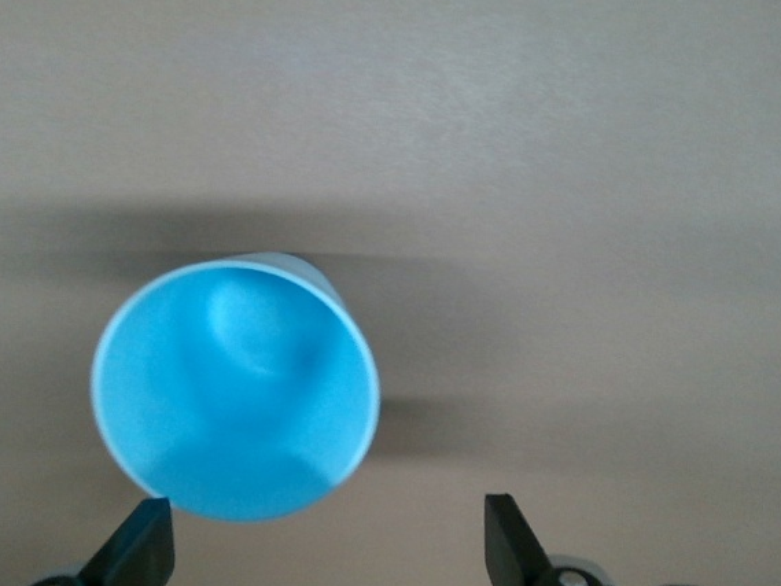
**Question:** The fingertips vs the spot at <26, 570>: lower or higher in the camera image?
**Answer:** In the camera image, the fingertips appear higher than the spot at <26, 570>.

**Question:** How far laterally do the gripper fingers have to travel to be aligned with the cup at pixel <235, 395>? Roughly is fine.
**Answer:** Maybe 4 centimetres to the left.

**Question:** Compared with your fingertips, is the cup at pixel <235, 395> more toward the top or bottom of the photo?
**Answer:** The cup at pixel <235, 395> is closer to the top edge than the fingertips.

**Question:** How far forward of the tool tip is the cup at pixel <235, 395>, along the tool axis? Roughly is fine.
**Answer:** Roughly 5 centimetres.

